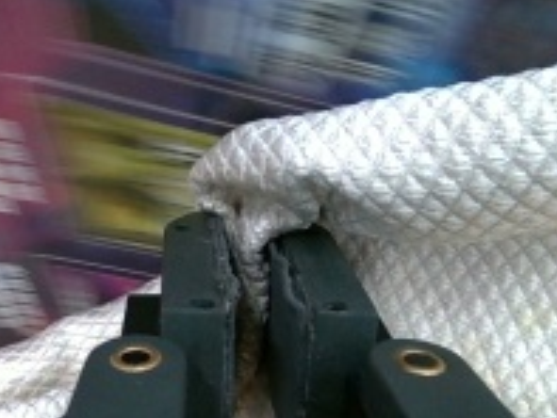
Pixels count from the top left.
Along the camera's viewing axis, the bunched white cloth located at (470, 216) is 0.092 metres out.
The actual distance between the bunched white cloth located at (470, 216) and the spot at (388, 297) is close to 0.020 metres.
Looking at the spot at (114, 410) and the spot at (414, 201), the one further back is the spot at (414, 201).
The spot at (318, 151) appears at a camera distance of 0.090 metres.
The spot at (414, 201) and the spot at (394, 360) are 0.027 metres apart.
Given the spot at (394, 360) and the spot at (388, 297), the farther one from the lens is the spot at (388, 297).
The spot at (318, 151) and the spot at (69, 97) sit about 0.054 metres from each other.
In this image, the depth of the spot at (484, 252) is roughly 0.101 metres.
